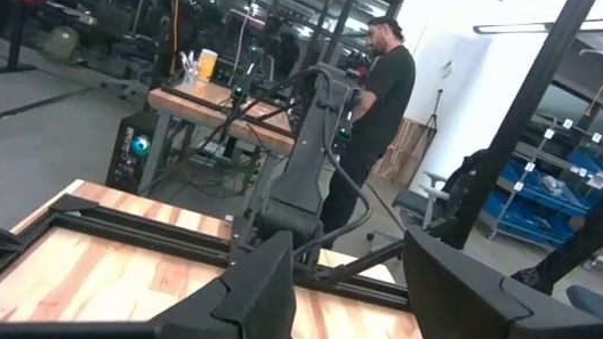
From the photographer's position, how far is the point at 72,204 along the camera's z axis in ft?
2.237

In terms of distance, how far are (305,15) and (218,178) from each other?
2.510m

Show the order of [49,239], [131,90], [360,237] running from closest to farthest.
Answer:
[49,239] → [360,237] → [131,90]

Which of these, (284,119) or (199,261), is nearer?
(199,261)

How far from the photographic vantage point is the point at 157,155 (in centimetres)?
191.2

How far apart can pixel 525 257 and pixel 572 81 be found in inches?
94.81

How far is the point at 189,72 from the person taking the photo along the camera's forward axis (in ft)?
7.585

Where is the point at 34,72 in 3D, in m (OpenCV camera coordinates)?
(-2.864, -1.043, 4.111)

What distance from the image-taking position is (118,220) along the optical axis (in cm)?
70.1

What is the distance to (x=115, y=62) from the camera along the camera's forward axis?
4.523 metres

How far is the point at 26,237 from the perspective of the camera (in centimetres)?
56.9

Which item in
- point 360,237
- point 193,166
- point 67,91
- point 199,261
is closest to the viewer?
point 199,261

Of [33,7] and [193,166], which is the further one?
[33,7]

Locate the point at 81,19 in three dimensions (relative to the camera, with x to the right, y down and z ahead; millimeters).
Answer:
(-2163, -1475, 3761)

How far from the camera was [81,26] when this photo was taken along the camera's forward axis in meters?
3.829

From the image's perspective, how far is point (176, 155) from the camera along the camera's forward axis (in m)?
2.809

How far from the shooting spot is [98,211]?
698 millimetres

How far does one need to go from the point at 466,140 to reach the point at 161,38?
12.167ft

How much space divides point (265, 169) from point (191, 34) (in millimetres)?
2789

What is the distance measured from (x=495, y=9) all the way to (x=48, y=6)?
4819 mm

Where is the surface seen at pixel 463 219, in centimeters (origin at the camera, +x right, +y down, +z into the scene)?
(32.6, 10.1, 72.6)

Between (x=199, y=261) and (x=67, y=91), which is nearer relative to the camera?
(x=199, y=261)

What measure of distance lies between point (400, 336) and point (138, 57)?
179.69 inches
